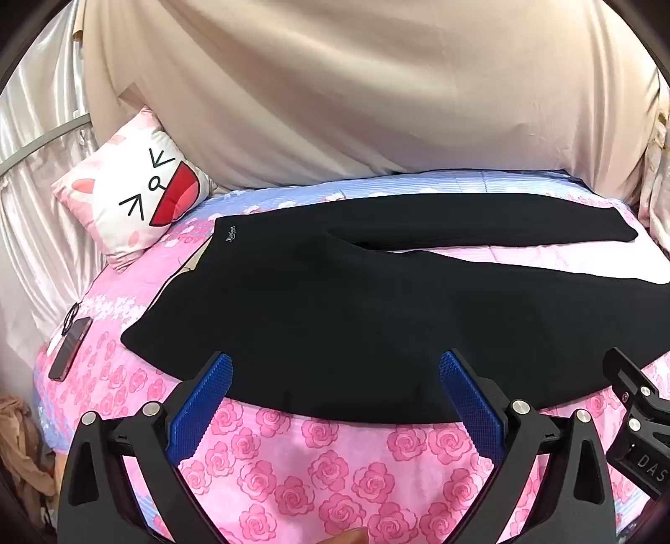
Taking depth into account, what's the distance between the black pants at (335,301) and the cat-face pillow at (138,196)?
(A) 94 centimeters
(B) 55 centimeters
(B) 55 centimeters
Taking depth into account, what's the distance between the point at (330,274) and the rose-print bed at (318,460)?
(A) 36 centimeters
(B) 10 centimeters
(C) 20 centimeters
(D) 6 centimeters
(C) 20 centimeters
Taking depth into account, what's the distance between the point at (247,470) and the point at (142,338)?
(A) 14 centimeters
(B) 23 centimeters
(B) 23 centimeters
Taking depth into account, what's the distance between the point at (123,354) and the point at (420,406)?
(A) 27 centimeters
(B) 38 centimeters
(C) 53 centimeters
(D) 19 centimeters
(B) 38 centimeters
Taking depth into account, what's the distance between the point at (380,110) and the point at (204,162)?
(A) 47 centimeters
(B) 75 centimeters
(A) 47 centimeters
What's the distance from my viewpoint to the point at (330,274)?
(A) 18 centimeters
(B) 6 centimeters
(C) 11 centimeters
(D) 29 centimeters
(D) 29 centimeters
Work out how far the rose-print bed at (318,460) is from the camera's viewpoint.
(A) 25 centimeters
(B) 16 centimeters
(B) 16 centimeters
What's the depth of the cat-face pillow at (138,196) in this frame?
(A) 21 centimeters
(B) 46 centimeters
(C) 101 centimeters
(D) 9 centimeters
(B) 46 centimeters
